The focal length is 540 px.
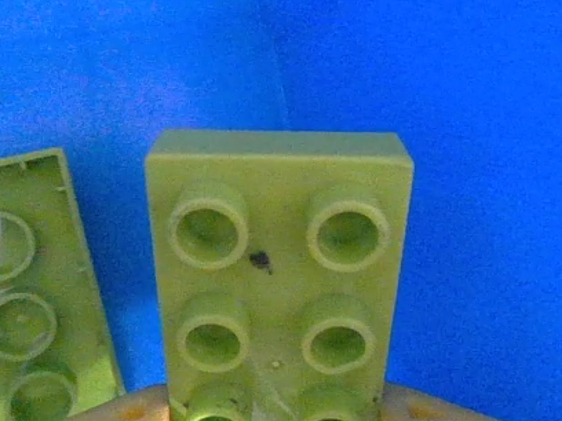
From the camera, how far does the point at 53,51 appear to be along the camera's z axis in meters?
0.112

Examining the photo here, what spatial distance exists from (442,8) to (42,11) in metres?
0.080

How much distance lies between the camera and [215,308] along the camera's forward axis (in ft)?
0.235

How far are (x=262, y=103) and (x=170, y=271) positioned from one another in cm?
6.7

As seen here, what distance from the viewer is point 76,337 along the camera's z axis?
0.108m

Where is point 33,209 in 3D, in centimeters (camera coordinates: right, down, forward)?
(-4.8, 0.0, 10.5)

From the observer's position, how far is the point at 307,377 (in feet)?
0.263

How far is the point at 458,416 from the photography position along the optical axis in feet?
0.252

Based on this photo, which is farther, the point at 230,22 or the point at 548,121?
the point at 230,22

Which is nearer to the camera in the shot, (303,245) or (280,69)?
(303,245)

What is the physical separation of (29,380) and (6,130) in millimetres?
51

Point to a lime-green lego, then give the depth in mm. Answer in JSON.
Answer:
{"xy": [277, 293], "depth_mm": 74}

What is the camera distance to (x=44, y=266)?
4.18 inches

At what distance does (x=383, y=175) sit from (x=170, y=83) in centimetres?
7.0

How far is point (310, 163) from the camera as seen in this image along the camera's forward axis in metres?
0.067

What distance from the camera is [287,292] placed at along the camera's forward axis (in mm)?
74

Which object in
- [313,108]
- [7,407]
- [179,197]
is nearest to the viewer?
[179,197]

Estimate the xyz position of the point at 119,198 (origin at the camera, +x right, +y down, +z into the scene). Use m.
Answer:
(-0.036, -0.003, 0.118)
